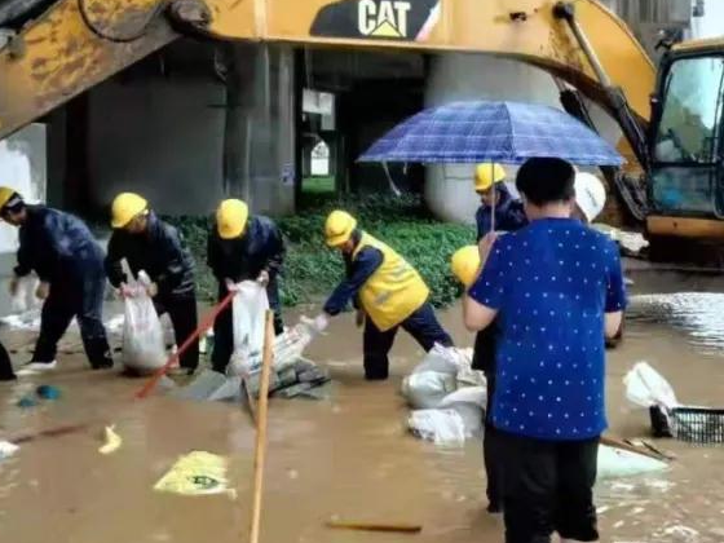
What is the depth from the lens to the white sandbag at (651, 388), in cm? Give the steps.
Opposite edges: (623, 394), (675, 394)
Real size parallel to the image plane ≈ 30.7 cm
Apparent size = 675 - 623 = 52 px
Focal length ≈ 1100 px
Depth = focal length * real size / apparent size = 1100 * 30.7 / 52 = 649.4 cm
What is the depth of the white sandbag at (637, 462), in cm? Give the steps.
Opposite edges: (598, 450), (666, 468)
Real size parallel to the image plane ≈ 36.7 cm
Apparent size = sqrt((666 - 598)^2 + (468 - 450)^2) = 70 px
Depth = focal length * real size / apparent size = 1100 * 36.7 / 70 = 576.7 cm
